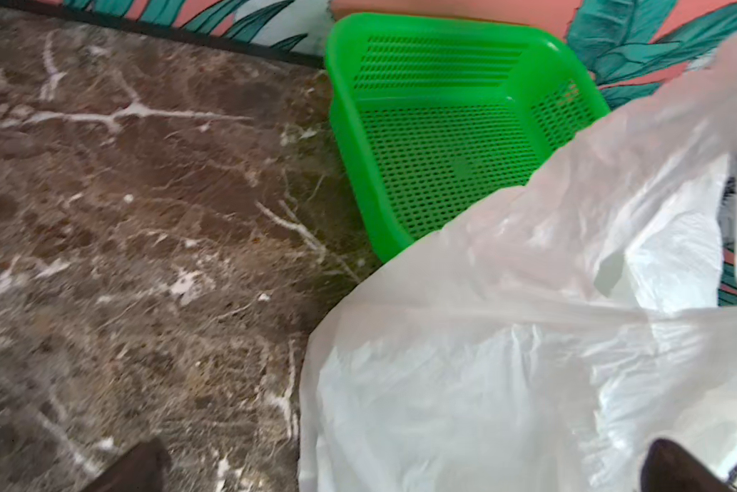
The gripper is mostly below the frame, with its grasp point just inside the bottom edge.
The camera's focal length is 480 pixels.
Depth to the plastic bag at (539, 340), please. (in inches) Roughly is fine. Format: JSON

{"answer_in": 8}

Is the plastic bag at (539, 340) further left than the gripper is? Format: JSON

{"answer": false}

